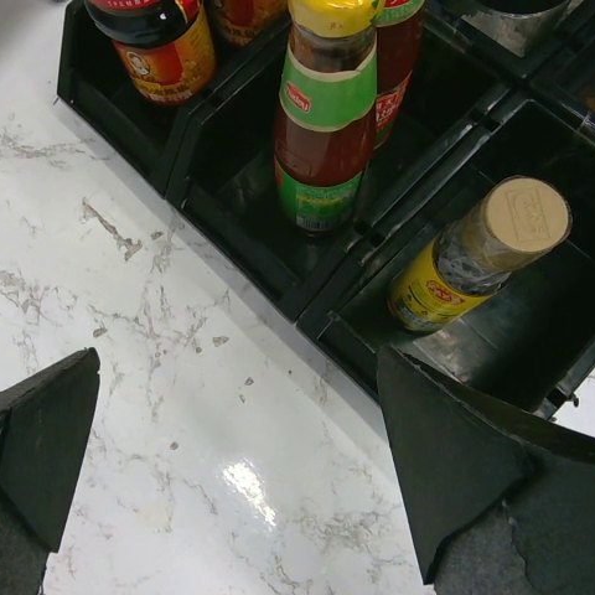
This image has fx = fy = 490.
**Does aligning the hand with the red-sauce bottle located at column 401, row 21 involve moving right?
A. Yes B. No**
A

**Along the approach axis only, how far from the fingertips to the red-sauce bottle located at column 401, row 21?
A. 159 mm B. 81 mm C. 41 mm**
A

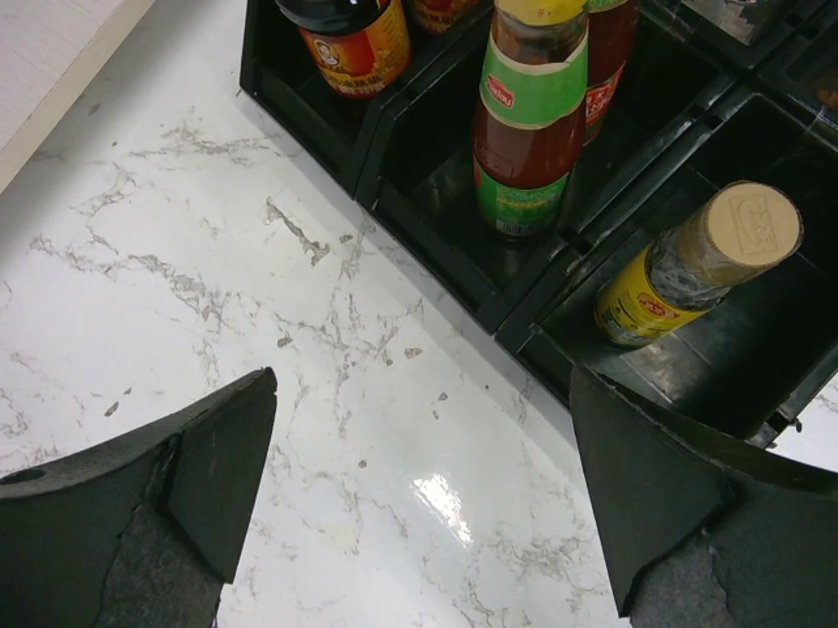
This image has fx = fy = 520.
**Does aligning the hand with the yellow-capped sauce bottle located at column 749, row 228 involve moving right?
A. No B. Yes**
B

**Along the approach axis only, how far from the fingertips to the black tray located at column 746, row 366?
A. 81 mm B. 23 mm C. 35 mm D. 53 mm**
A

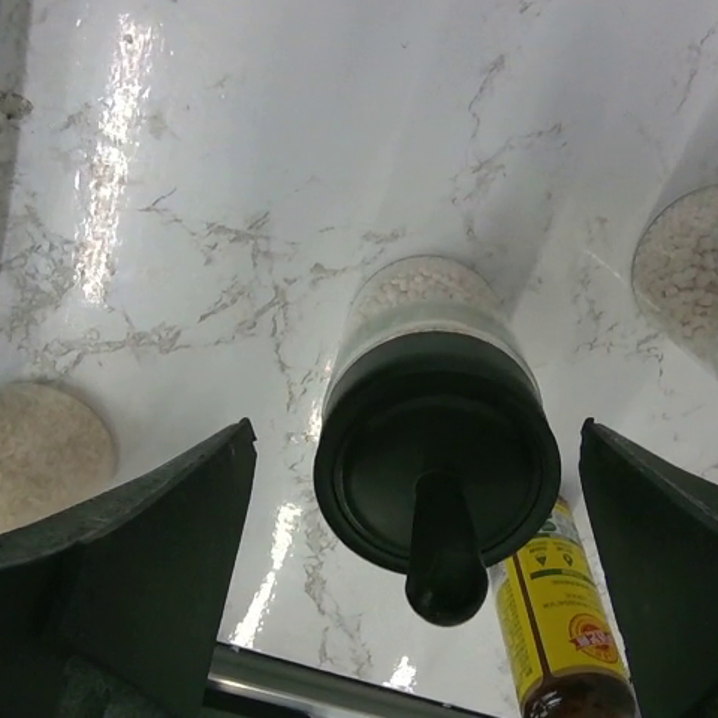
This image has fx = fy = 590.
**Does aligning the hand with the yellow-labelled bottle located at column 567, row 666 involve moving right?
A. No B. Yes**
B

